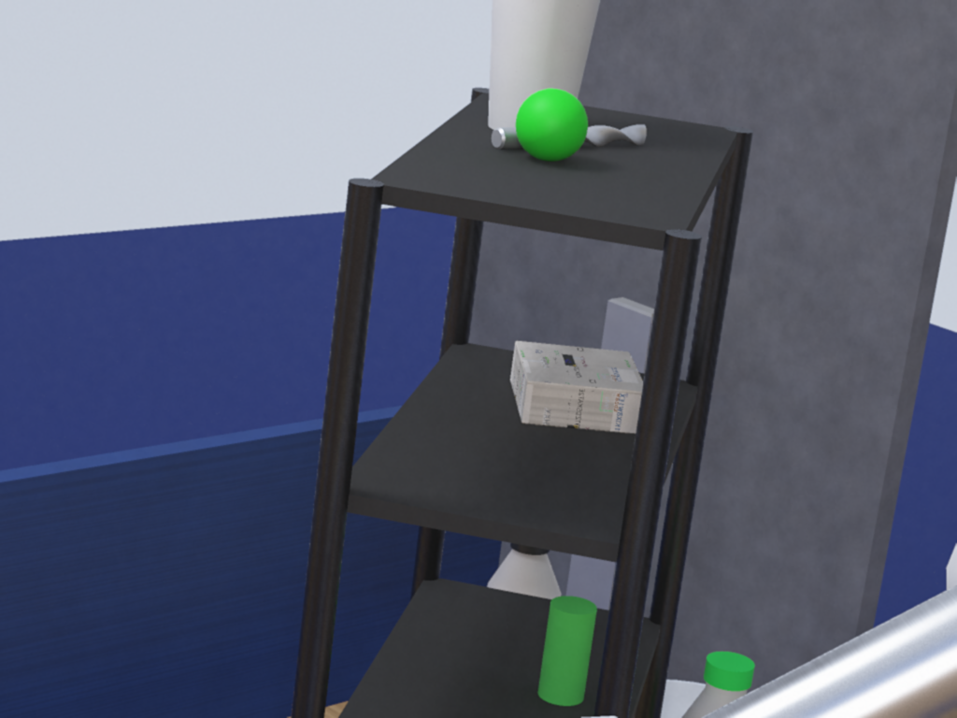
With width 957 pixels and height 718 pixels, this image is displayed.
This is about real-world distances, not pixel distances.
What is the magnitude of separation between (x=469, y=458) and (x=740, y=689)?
0.849ft

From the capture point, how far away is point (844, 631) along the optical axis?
132.28 inches

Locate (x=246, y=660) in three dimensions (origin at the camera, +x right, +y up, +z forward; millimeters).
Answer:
(-184, -239, 1807)

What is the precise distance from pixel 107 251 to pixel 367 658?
4.559 metres

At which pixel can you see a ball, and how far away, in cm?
[551, 124], 122.9 cm

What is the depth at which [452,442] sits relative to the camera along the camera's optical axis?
129.4 centimetres

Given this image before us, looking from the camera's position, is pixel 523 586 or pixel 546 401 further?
pixel 523 586

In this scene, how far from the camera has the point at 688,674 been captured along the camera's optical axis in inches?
141.77

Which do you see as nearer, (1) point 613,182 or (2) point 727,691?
(1) point 613,182

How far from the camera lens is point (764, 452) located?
3.435 m

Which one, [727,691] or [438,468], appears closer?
[438,468]

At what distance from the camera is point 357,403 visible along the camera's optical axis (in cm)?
117.6

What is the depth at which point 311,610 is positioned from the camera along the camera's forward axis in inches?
47.42

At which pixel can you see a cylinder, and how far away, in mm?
(567, 650), 1359 mm

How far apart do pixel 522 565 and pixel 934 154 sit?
1.631 metres

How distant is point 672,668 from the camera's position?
362.5cm

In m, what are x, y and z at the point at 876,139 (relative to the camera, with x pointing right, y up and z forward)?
(0.562, 0.310, 3.221)

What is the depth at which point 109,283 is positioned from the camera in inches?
236.85

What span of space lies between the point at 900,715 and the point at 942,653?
31 mm
